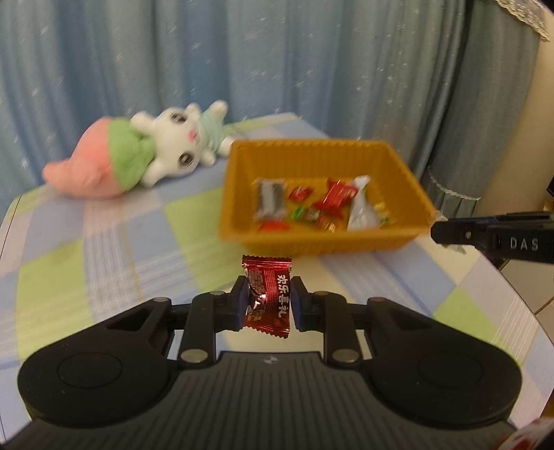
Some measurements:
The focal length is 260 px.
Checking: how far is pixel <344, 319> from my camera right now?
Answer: 3.2 inches
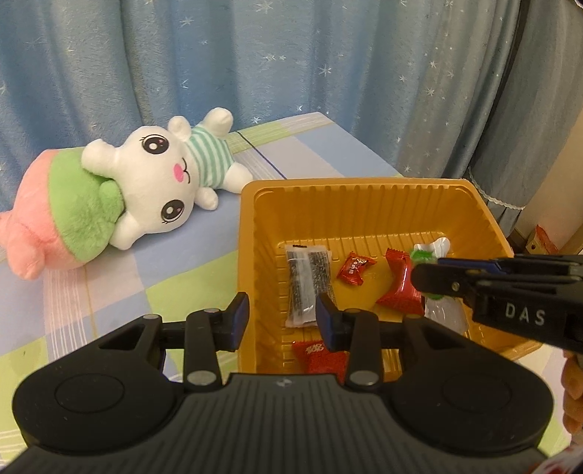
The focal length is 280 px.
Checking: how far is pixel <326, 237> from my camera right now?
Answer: 12.2 inches
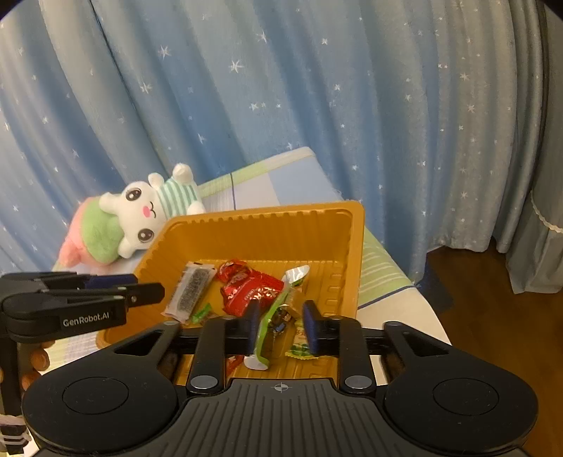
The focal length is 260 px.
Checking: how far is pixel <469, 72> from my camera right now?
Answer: 21.5 inches
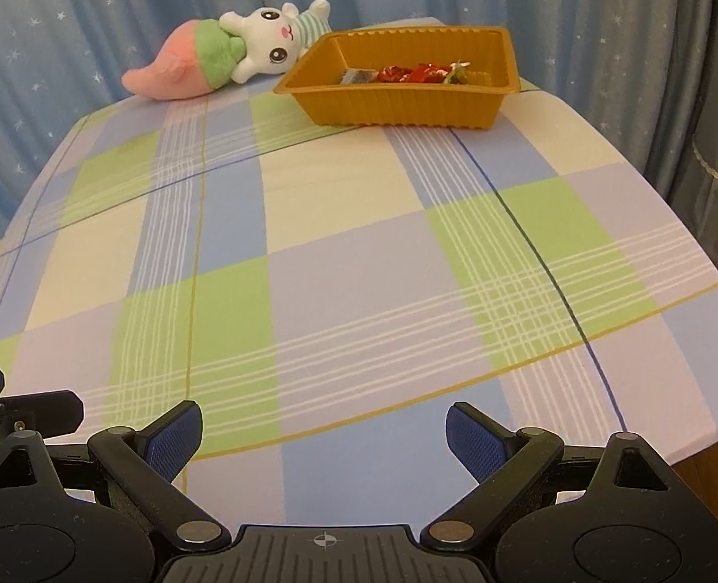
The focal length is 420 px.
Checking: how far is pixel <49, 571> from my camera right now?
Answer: 1.5 inches
